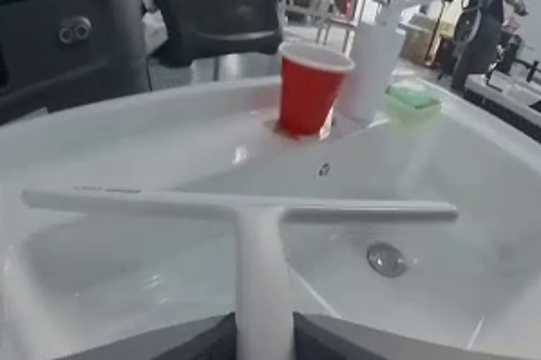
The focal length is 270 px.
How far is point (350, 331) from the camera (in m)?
0.09
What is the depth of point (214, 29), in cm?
72.6
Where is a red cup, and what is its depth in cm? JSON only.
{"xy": [315, 71], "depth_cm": 22.5}
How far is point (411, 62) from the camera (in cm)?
366.3
